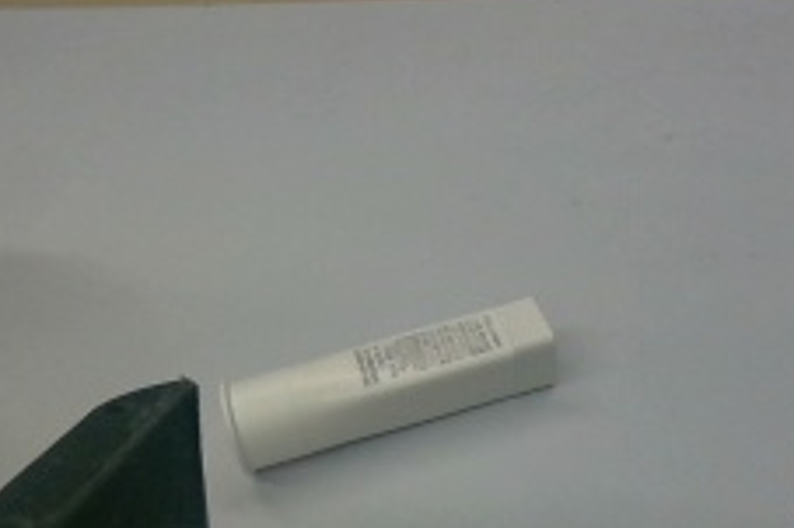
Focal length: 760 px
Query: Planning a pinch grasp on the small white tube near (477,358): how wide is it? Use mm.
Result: 23
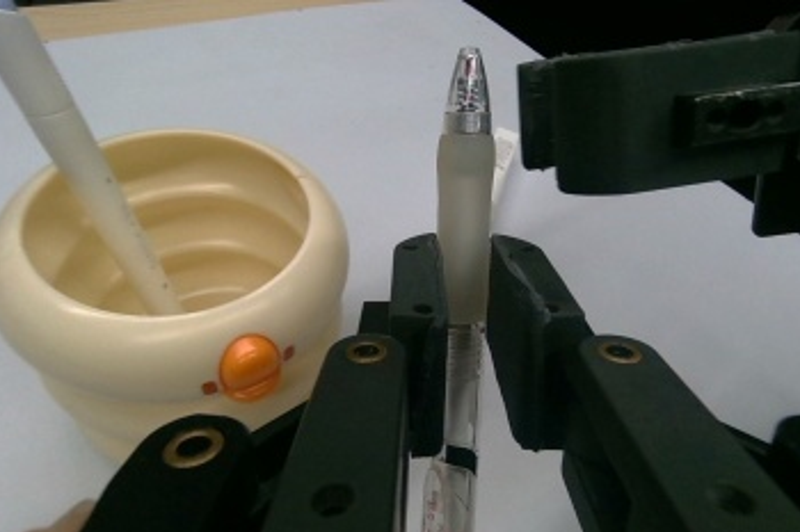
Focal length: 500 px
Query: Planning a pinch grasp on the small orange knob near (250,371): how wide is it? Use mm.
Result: 15
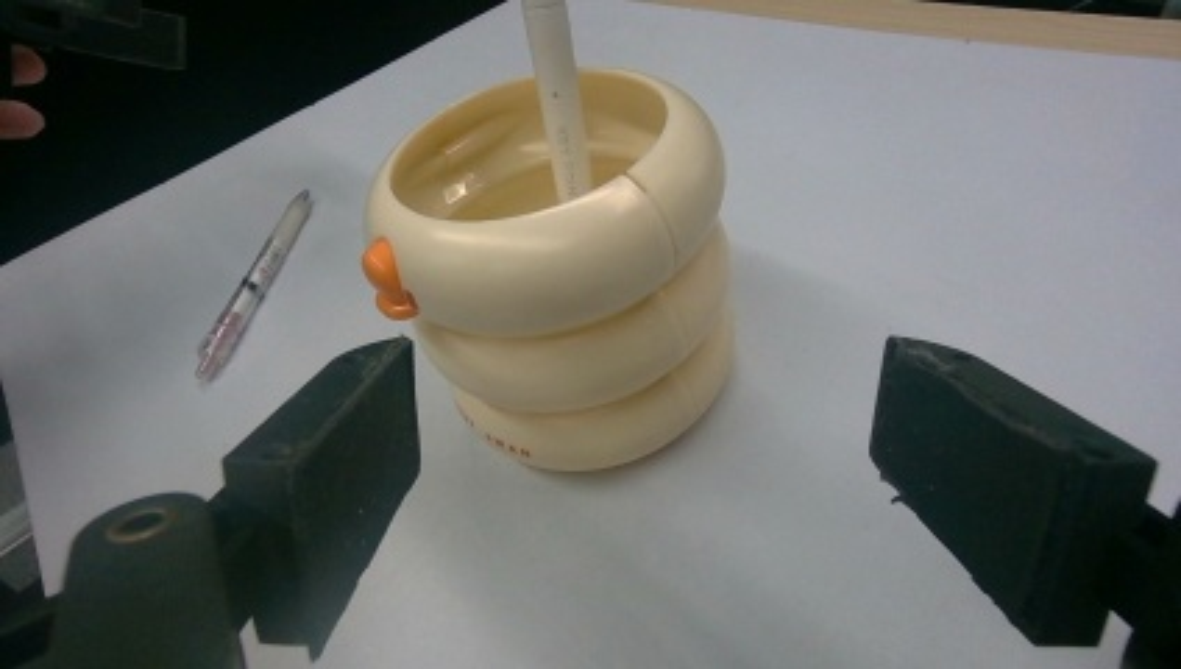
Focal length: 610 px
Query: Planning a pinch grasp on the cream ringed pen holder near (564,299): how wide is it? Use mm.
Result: 97
